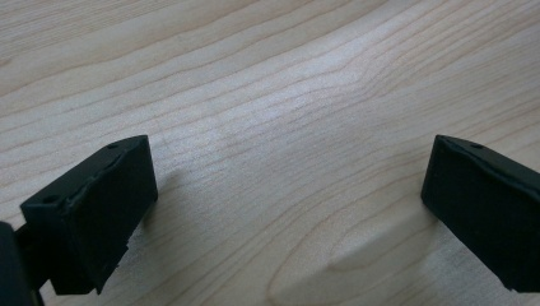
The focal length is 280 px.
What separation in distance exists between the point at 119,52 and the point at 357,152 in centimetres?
10.7

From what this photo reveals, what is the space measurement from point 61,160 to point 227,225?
0.214 feet

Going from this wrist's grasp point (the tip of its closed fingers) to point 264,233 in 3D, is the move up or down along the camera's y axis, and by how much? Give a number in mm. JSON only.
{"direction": "down", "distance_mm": 25}

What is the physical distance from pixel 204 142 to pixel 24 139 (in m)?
0.07

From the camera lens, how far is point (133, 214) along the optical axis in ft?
0.24

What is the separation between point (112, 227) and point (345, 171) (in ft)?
0.24

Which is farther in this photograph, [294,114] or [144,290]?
[294,114]

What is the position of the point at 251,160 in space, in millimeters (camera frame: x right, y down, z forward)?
(-7, 2, 101)

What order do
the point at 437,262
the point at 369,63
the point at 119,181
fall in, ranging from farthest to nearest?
the point at 369,63 → the point at 437,262 → the point at 119,181

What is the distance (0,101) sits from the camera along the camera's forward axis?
10.8 cm

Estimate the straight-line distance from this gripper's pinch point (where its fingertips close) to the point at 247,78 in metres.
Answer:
0.04

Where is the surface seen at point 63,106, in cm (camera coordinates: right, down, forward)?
(-8.1, -1.8, 10.8)

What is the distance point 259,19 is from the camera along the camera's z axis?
0.13 metres

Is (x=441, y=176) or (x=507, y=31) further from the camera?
(x=507, y=31)

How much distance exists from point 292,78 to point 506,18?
0.353 feet

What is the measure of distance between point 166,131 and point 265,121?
0.04m

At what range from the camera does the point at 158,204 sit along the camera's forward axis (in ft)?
0.31

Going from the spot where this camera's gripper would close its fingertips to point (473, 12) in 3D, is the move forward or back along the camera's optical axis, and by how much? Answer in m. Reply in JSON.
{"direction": "forward", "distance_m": 0.019}

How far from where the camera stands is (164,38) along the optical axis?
121 mm

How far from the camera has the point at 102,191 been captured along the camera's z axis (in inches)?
2.40

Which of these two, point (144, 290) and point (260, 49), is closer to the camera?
point (144, 290)

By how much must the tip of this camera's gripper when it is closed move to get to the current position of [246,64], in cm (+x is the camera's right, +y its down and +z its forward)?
(-2.0, -3.9, 0.5)

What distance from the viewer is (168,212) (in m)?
0.09

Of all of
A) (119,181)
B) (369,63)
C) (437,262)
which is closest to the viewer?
(119,181)

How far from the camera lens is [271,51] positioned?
0.12 meters

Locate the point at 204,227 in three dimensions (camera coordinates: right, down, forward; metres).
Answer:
(-0.022, 0.025, 0.092)

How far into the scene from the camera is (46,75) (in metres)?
0.11
